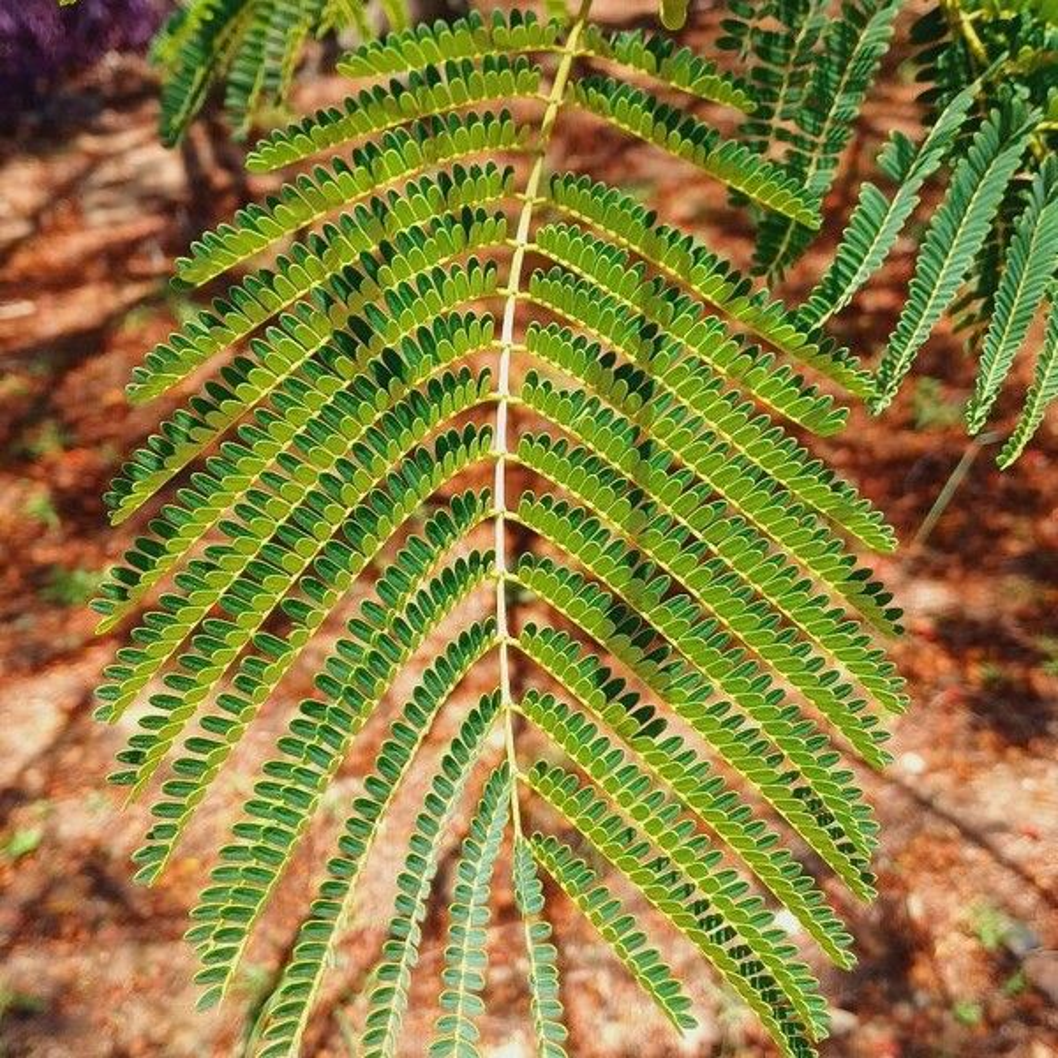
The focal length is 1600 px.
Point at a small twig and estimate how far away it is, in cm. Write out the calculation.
Location: (953, 487)
Edges: (912, 545), (991, 432)
Size in the image = √((991 - 912)² + (545 - 432)²) = 138 px
True size ≈ 7.1 cm
Depth = focal length × true size / size in the image = 1600 × 7.1 / 138 = 82.3 cm
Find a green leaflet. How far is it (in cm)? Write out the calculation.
Location: (953, 238)
Edges: (875, 411), (1016, 101)
Size in the image = √((1016 - 875)² + (411 - 101)²) = 341 px
True size ≈ 8.4 cm
Depth = focal length × true size / size in the image = 1600 × 8.4 / 341 = 39.4 cm
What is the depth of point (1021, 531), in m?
0.810
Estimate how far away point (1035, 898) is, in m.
0.688
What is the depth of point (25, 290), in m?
1.005
